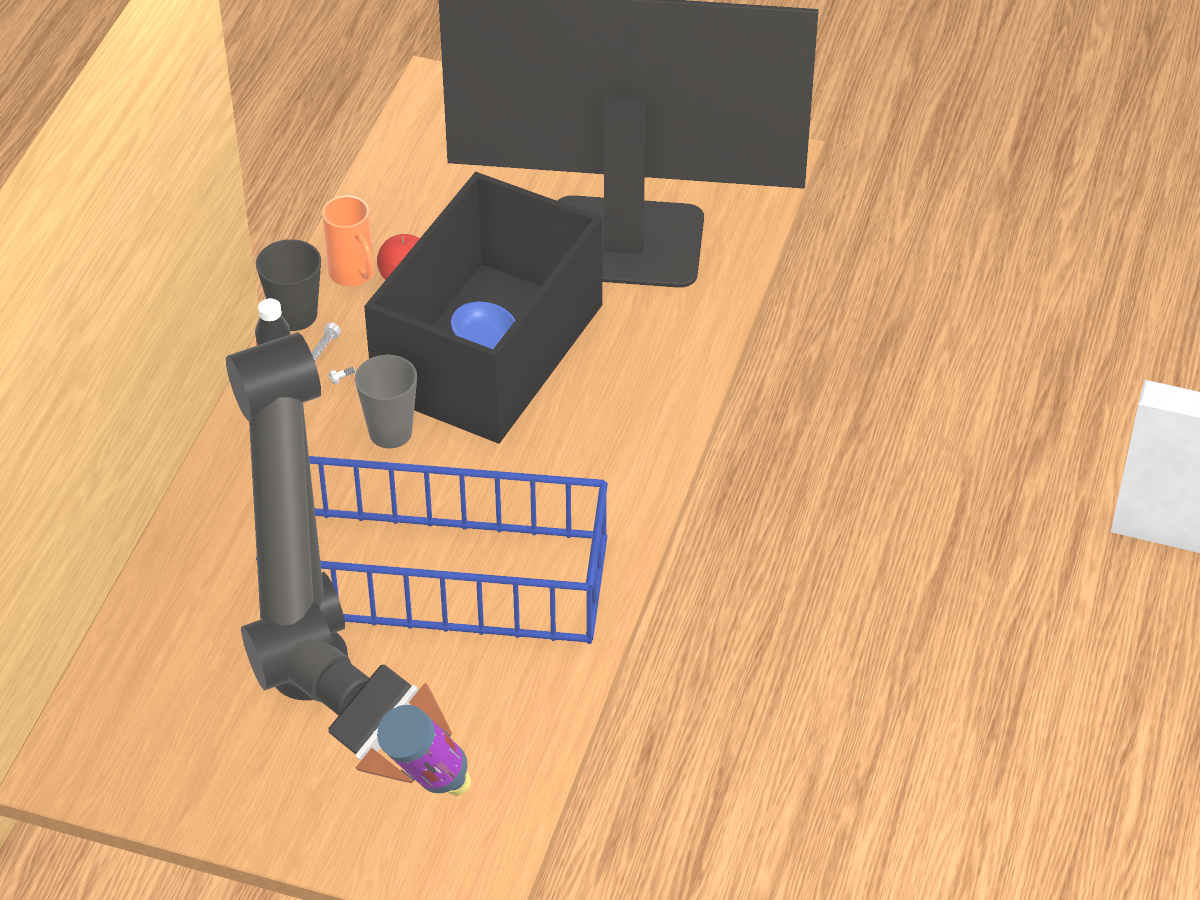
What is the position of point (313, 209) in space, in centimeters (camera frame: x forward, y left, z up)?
(517.0, 54.6, 45.9)

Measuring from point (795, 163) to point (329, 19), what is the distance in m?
2.021

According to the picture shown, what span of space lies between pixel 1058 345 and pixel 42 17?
2.187 m

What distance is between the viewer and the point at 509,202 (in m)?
3.771

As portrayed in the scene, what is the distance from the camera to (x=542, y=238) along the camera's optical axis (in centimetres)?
378.9

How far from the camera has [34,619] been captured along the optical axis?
4120 millimetres

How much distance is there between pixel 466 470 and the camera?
3476 millimetres

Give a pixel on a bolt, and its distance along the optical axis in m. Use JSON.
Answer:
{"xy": [328, 335], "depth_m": 3.777}

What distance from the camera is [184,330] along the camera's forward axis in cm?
444.9

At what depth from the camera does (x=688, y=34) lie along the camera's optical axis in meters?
3.623

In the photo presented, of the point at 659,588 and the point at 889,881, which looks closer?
the point at 889,881

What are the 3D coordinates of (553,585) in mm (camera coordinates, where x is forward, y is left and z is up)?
(3351, 57, -168)

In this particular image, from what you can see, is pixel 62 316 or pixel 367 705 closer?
pixel 367 705

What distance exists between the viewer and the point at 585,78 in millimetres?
3698

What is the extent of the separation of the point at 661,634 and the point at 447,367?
1019 mm

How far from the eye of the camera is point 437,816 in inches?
128.21

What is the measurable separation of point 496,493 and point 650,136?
1.947 feet
